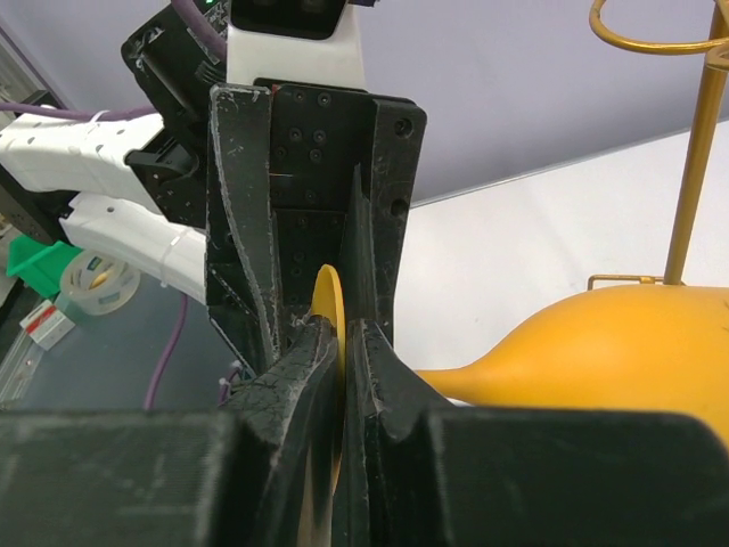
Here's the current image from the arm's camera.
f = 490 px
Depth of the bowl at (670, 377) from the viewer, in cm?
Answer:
15.3 centimeters
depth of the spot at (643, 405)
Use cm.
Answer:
15.3 centimeters
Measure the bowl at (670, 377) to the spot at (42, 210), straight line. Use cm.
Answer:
49.4 centimeters
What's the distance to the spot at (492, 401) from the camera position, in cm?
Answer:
16.7 centimeters
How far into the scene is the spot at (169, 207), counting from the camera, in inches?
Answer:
13.1 inches
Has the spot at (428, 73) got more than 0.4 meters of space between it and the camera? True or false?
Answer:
true
